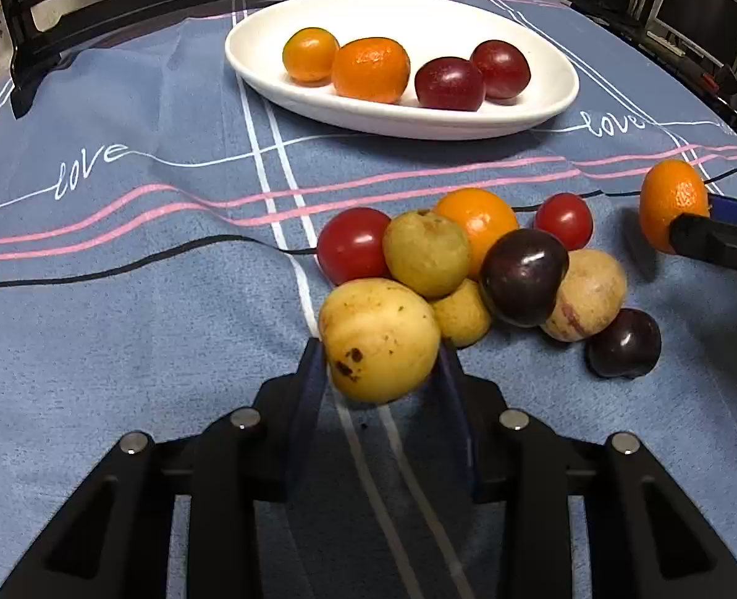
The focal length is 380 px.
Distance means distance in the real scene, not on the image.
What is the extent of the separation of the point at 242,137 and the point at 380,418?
16.4 centimetres

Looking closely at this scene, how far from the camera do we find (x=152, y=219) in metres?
0.143

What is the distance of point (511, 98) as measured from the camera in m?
0.219

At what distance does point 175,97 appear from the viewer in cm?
20.5

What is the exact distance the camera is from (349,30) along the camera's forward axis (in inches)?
10.43

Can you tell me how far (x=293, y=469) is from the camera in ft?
0.246

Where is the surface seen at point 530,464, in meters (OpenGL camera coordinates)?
(0.032, -0.034, -0.066)

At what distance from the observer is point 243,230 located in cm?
15.2

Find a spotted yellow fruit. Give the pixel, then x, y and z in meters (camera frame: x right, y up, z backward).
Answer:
(379, 339), at (0.003, -0.011, -0.103)

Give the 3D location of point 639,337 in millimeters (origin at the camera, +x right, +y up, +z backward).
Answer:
(99, -17, -114)

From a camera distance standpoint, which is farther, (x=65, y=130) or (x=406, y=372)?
(x=65, y=130)

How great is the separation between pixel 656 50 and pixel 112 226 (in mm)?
1238

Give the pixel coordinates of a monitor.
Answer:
(706, 13)

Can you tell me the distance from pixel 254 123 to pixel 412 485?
0.195 metres

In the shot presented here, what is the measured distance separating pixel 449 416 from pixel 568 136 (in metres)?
0.219

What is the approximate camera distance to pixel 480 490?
6.9 centimetres

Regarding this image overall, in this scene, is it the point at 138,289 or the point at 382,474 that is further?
the point at 138,289

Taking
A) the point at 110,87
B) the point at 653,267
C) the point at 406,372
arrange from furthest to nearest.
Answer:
1. the point at 110,87
2. the point at 653,267
3. the point at 406,372

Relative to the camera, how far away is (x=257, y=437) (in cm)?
7.8

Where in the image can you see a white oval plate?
[550,102]
